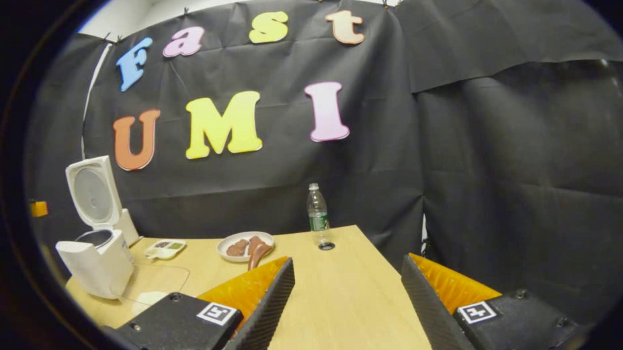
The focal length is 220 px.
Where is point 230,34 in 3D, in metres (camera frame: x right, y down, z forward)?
(-0.448, -0.784, 0.809)

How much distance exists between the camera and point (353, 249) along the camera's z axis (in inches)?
24.21

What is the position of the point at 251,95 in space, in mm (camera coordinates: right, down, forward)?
(-280, -399, 893)

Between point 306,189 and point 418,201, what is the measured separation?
0.55 meters

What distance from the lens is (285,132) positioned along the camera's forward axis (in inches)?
35.77

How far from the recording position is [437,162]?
0.82 m

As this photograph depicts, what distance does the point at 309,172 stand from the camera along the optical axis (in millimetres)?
923

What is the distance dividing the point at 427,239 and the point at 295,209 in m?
0.70

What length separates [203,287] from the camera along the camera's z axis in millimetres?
448

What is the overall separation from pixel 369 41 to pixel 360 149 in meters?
0.67

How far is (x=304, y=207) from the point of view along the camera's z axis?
0.93 meters

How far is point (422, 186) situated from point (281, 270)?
0.98 m

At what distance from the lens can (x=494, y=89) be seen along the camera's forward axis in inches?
19.44

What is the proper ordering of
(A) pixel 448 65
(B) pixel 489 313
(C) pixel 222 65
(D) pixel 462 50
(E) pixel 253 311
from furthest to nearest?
(C) pixel 222 65 → (A) pixel 448 65 → (D) pixel 462 50 → (E) pixel 253 311 → (B) pixel 489 313

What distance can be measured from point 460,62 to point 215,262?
1.23 m

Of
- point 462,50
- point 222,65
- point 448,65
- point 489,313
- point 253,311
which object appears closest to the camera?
point 489,313

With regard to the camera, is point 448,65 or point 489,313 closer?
point 489,313

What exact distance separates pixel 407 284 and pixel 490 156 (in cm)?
73.2

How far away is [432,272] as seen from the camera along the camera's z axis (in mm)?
105

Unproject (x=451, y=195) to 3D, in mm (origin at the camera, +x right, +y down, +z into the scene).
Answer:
(577, 97, 764)

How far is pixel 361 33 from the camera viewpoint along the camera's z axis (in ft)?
3.04

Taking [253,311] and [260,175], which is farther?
[260,175]

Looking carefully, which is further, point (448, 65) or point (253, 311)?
point (448, 65)
